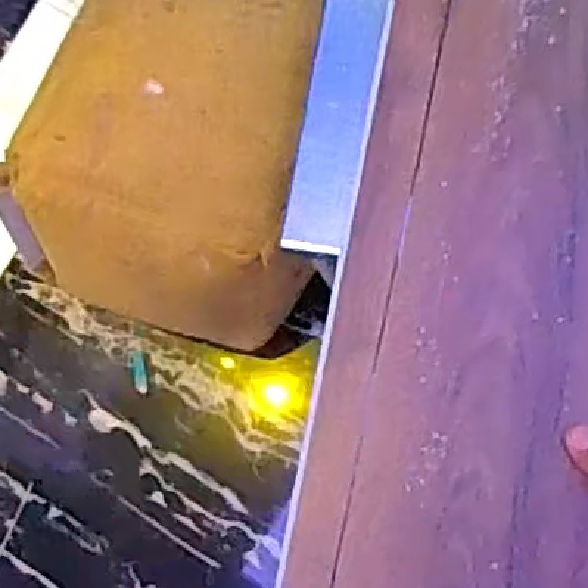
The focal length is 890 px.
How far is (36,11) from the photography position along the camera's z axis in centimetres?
88.9

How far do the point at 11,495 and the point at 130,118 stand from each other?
420 millimetres

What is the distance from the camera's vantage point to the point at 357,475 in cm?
51.1

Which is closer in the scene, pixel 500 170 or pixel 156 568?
pixel 500 170

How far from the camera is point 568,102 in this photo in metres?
0.535

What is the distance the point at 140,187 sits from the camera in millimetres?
593

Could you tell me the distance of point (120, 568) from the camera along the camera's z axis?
2.655 ft

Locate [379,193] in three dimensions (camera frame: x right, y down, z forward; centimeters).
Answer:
(5.2, -5.9, 54.2)

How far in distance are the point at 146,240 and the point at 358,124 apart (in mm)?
163

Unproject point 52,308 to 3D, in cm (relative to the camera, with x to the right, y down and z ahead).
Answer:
(-23.0, 1.7, 86.5)

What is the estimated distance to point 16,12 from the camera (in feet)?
2.942

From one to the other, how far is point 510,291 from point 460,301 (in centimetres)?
3.0

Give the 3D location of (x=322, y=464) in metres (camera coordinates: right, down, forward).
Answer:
(0.017, 0.101, 0.516)

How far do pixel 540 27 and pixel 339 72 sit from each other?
0.123 m

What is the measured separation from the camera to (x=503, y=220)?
526 mm

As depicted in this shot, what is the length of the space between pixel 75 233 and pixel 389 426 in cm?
25.2

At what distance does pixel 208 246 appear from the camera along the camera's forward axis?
0.601m

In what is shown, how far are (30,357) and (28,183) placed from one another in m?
0.303

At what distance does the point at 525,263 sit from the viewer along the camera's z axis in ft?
1.707
